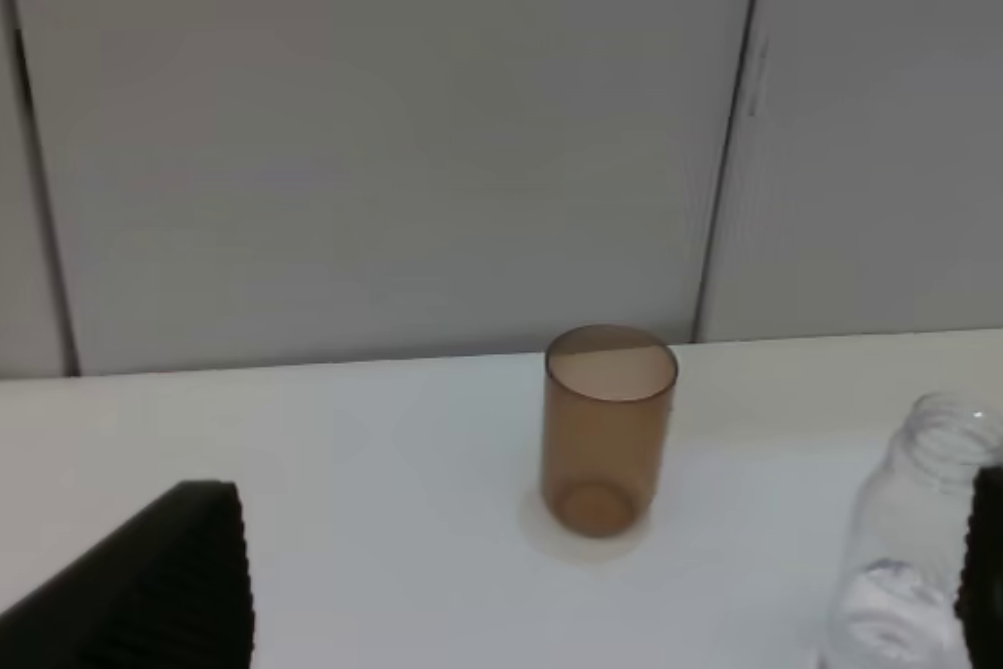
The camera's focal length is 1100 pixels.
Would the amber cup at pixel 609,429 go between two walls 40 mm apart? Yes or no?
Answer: no
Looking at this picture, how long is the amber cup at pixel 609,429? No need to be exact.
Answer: It's about 11 cm long.
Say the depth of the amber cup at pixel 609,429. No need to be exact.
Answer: It's about 53 cm away.
